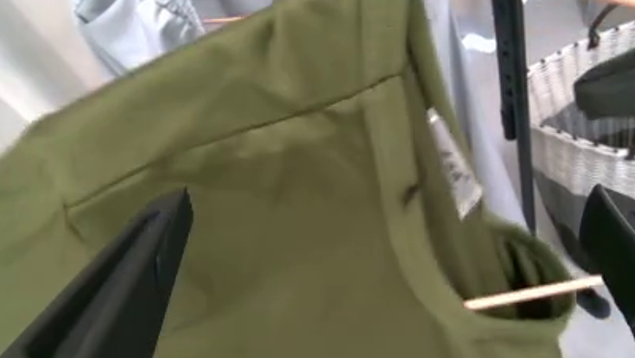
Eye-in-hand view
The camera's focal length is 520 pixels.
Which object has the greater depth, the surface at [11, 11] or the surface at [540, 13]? surface at [540, 13]
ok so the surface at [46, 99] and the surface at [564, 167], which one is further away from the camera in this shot surface at [46, 99]
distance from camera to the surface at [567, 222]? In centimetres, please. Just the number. 104.4
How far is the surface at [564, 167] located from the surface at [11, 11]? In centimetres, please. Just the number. 106.3
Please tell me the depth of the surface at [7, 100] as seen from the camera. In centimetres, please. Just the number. 108.2
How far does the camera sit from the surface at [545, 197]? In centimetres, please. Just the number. 107.8
